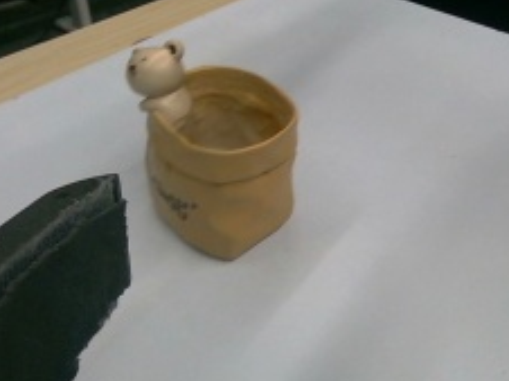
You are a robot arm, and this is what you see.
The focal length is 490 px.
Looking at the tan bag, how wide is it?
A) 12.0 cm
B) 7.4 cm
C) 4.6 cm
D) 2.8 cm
B
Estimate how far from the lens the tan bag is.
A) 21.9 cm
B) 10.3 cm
A
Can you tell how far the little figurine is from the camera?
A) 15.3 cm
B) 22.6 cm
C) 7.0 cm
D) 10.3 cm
B
